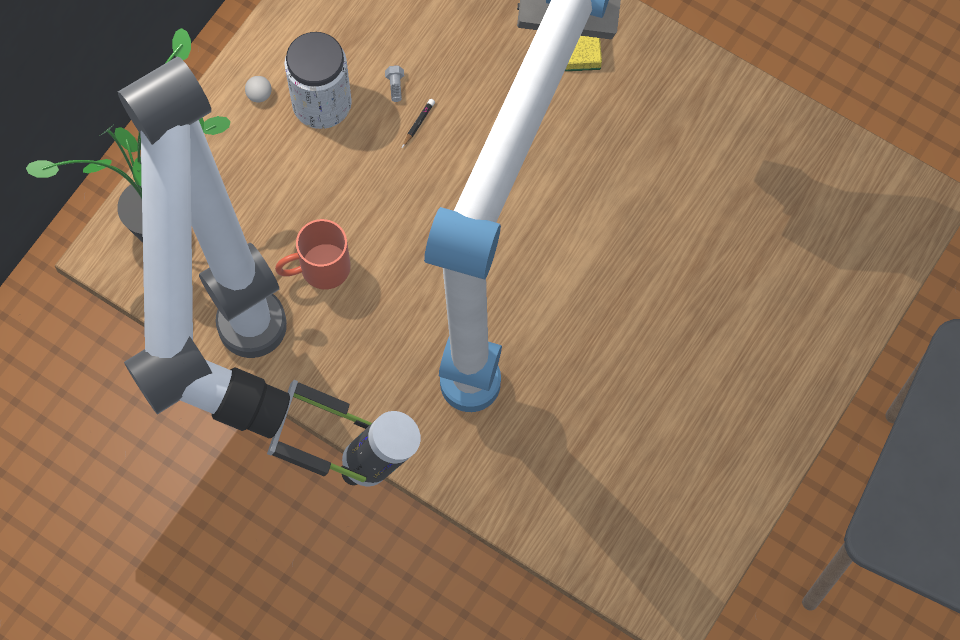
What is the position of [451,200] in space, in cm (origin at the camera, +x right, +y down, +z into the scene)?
(-4.2, -17.7, 298.6)

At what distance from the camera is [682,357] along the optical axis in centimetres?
290.4

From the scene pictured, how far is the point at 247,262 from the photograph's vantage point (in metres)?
2.680

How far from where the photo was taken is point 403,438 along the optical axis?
246.3 cm

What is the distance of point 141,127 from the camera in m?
2.355

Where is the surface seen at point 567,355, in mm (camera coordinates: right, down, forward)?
(126, 51, 2904)

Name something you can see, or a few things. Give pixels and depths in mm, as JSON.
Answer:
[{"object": "jar", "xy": [318, 80], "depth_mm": 2883}, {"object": "mug", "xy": [319, 255], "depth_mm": 2951}]

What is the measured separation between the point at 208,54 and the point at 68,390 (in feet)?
2.342

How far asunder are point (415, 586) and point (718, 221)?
3.094 ft

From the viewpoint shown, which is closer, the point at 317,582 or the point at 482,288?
the point at 482,288

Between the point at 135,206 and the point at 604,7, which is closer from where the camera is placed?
the point at 604,7

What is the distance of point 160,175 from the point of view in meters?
2.371

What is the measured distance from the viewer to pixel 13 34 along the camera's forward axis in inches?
126.96

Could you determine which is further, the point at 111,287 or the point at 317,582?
the point at 317,582

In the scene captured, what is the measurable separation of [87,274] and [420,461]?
565mm

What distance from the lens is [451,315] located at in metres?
2.525

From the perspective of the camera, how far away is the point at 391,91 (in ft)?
9.939

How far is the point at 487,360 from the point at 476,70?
52.9 cm
